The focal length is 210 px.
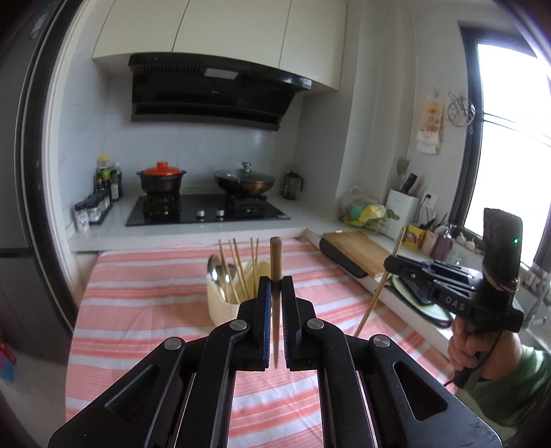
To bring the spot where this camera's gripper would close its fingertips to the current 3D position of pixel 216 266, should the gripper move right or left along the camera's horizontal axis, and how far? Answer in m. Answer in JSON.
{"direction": "left", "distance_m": 0.126}

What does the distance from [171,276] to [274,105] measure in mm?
1036

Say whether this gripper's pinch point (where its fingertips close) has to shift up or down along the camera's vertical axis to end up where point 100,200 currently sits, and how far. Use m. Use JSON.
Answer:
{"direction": "up", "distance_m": 0.155}

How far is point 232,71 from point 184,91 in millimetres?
268

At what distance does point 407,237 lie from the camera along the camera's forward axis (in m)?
0.963

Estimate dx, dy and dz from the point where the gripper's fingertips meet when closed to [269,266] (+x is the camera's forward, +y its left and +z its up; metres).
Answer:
(0.395, 0.011, -0.061)

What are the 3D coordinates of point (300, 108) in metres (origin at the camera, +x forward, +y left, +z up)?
(1.320, -0.185, 0.838)

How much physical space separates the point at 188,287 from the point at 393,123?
3.919 ft

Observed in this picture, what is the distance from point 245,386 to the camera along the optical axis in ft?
1.054

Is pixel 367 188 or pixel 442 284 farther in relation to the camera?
pixel 367 188

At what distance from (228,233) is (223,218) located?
0.135 meters

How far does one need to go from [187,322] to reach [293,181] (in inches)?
44.18

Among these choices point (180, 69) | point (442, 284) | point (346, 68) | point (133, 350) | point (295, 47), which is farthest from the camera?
point (346, 68)

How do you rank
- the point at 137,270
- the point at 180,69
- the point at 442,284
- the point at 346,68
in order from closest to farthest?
the point at 442,284 < the point at 137,270 < the point at 180,69 < the point at 346,68

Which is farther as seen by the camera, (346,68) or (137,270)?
(346,68)

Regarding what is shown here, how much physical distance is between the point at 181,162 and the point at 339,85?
40.54 inches

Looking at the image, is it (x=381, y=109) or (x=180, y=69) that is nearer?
(x=180, y=69)

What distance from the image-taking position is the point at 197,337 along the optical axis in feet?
1.345

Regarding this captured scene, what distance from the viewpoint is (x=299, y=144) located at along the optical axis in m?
1.378

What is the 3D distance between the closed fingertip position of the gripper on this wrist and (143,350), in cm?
40.7

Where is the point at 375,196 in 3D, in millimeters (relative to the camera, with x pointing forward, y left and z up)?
(1064, -559, 171)

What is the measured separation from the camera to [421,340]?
43.8 cm

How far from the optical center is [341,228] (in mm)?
1026

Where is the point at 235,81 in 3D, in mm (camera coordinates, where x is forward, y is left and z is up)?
(897, 196, 756)

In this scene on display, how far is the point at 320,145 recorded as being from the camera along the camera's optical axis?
1.184 meters

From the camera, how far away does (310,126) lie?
125.0cm

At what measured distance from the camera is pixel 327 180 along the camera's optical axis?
115.9 centimetres
